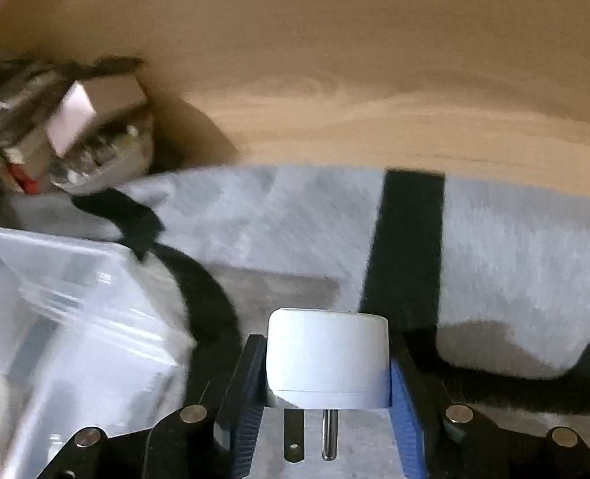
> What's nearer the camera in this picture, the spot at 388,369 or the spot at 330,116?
the spot at 388,369
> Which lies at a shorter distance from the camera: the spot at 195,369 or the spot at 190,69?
the spot at 195,369
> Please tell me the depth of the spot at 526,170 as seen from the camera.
25.0 cm
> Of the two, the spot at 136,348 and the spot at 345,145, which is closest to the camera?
the spot at 136,348
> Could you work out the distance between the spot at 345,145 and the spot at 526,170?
15.6 cm
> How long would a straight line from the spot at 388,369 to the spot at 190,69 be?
28.2 cm
